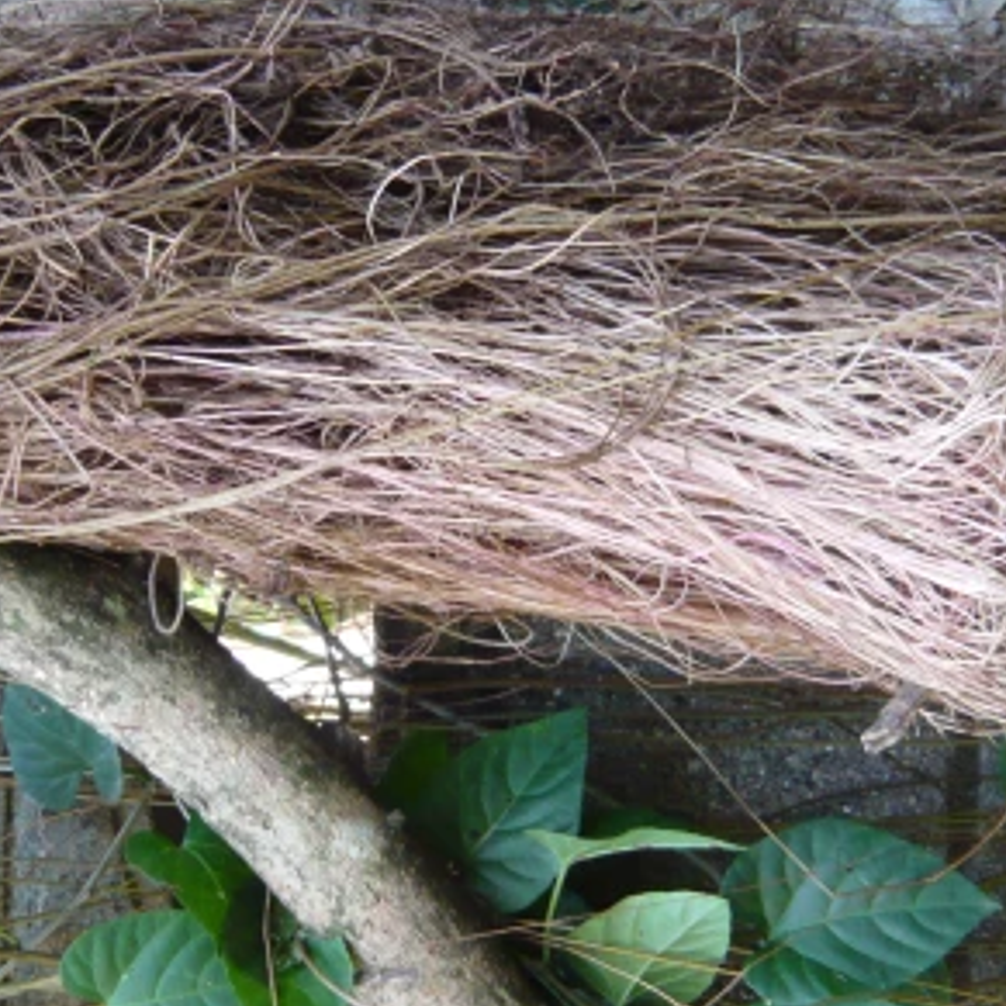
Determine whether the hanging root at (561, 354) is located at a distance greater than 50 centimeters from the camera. Yep
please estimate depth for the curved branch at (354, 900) Looks like 100.3 centimeters.
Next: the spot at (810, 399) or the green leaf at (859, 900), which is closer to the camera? The closer one is the spot at (810, 399).
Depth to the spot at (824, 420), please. Around 88.1 centimeters.
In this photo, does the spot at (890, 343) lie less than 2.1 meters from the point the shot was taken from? Yep
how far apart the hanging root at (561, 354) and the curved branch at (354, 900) Roughly 23.9 centimeters.
